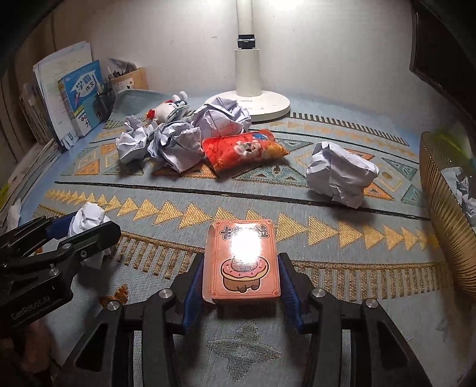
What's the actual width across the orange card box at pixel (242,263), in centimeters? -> 4.4 centimeters
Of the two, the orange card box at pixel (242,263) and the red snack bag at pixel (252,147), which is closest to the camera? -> the orange card box
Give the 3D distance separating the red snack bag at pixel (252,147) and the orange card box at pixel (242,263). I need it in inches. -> 4.8 inches
